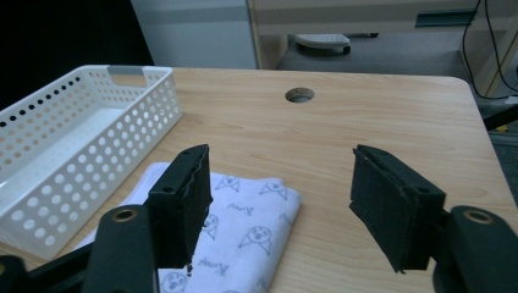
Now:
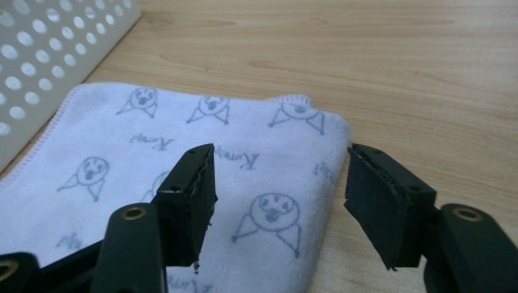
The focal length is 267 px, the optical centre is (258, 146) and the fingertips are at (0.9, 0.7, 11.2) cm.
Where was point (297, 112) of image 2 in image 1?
[274, 187]
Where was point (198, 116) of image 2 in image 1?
[222, 186]
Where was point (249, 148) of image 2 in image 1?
[249, 204]
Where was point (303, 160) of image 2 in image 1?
[275, 211]
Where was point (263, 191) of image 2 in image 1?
[254, 225]
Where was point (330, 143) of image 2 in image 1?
[289, 204]
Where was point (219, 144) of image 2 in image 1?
[233, 202]
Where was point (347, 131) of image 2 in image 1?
[299, 199]
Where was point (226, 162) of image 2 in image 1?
[237, 211]
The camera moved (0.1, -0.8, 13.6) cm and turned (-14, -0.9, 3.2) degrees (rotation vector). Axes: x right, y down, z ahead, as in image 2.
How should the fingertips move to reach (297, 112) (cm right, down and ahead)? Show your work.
In image 1: (274, 187)
Lens distortion: small
Corrected for the turn = (274, 187) rotated by (14, 0.9, -3.2) degrees = (279, 120)
Shift in x = 279 - 297 = -18 px
Pixels from centre = 279 - 258 = 21 px
Depth = (focal length · move right - pixels from centre · move ahead) / shift = (267 · 0.1 - 21 · 13.6) / (-18) = (26.7 - 285.6) / (-18) = -258.9 / (-18) = 14.4 cm
Right of the camera = (x - centre x) · depth / focal length = (297 - 258) · 14.4 / 267 = 2.1 cm
Down from the camera = (y - centre y) · depth / focal length = (112 - 146) · 14.4 / 267 = -1.8 cm
From the fingertips = (right, down, depth) - fingertips = (2.1, -1.8, 14.4) - (0.9, 0.7, 11.2) = (1.2, -2.5, 3.2) cm
If I closed now, would that point be between the fingertips? no
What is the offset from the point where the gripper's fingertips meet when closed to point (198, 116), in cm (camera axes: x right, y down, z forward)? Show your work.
In image 1: (222, 186)
Lens distortion: small
Corrected for the turn = (222, 186) rotated by (14, 0.9, -3.2) degrees = (227, 122)
Shift in x = 227 - 198 = 29 px
Pixels from centre = 227 - 258 = -31 px
Depth = (focal length · move right - pixels from centre · move ahead) / shift = (267 · 0.1 - (-31) · 13.6) / 29 = (26.7 - (-421.6)) / 29 = 448.3 / 29 = 15.5 cm
Right of the camera = (x - centre x) · depth / focal length = (198 - 258) · 15.5 / 267 = -3.5 cm
Down from the camera = (y - centre y) · depth / focal length = (116 - 146) · 15.5 / 267 = -1.7 cm
From the fingertips = (right, down, depth) - fingertips = (-3.5, -1.7, 15.5) - (0.9, 0.7, 11.2) = (-4.4, -2.4, 4.3) cm
If I closed now, would that point be between the fingertips? no
